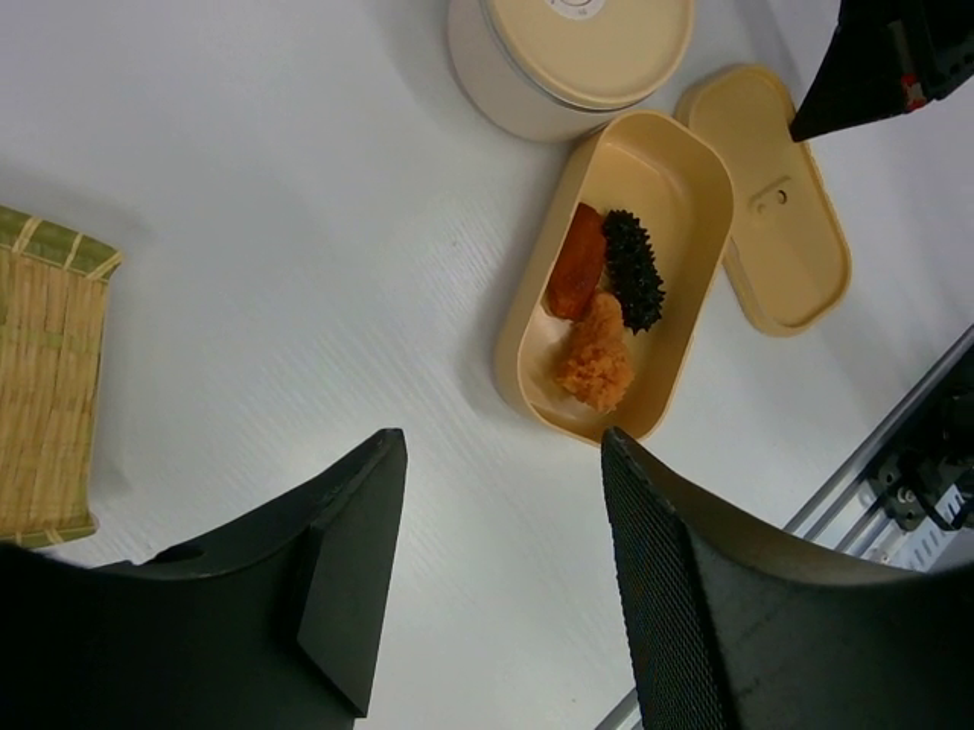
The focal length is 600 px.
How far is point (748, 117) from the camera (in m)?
0.40
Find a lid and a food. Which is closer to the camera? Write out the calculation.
Lid: at (600, 53), depth ≈ 29.1 cm
Food: at (576, 274), depth ≈ 34.7 cm
Compare the depths: 29.1 < 34.7
Closer: lid
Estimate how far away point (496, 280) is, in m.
0.35
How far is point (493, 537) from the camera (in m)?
0.35
